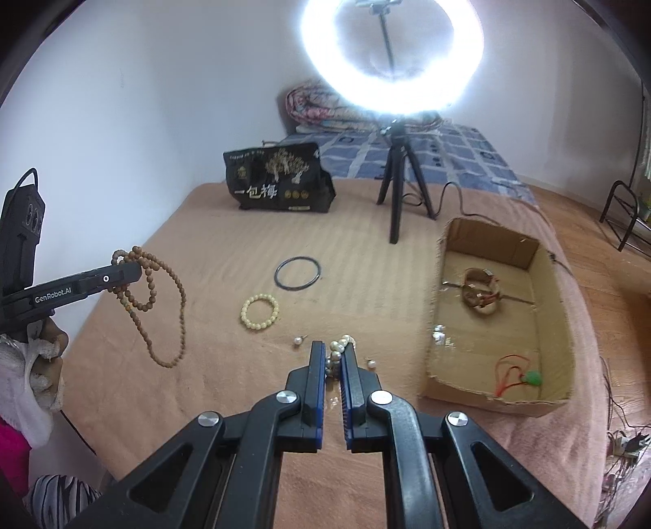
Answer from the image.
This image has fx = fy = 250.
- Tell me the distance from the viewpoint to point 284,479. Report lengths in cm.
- That's 18.8 centimetres.
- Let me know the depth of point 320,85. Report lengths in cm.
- About 85.6 centimetres.
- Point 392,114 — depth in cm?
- Close to 31.0 centimetres.
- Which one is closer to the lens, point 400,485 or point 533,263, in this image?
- That would be point 400,485.
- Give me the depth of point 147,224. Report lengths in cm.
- 53.6 centimetres, roughly.
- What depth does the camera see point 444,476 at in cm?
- It's about 5.2 centimetres away.
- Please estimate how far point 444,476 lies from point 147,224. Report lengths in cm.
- I get 74.4 centimetres.
